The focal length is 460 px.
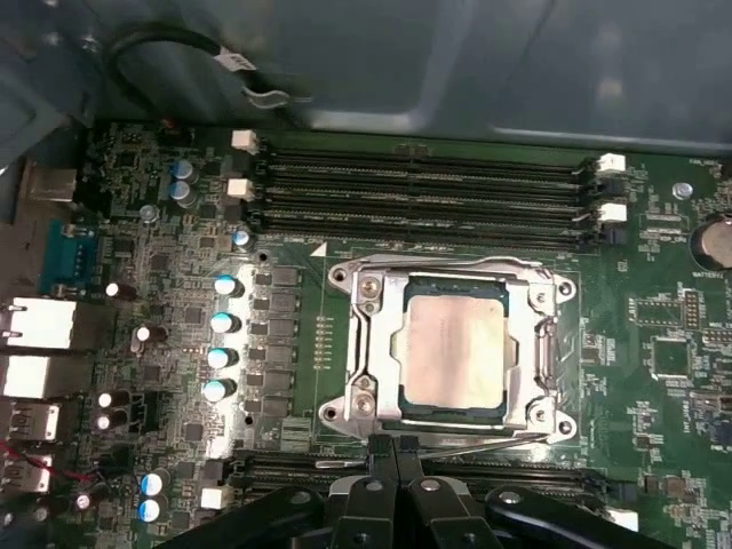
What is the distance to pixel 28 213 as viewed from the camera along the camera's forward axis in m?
0.164

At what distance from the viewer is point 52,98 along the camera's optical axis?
0.452 ft

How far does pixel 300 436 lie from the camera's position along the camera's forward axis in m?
0.179

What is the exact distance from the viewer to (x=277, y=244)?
189mm

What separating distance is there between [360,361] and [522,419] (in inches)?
2.60

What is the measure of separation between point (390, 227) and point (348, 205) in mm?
20

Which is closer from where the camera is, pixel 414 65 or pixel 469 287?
pixel 414 65

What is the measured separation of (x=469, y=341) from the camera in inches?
6.98

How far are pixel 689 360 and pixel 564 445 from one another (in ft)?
0.210

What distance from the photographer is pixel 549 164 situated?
0.195m

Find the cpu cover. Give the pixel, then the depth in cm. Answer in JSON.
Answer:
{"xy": [538, 343], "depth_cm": 18.0}

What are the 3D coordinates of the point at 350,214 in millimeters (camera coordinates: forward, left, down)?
(191, 5, -27)

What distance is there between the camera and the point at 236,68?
0.157 metres

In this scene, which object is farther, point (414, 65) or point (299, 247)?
point (299, 247)

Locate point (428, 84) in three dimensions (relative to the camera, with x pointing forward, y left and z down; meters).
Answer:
(0.164, -0.024, -0.071)

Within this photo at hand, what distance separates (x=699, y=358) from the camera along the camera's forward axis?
18.6cm

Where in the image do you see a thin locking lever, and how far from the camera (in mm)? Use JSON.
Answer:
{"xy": [485, 447], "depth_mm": 178}

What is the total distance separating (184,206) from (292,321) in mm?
68
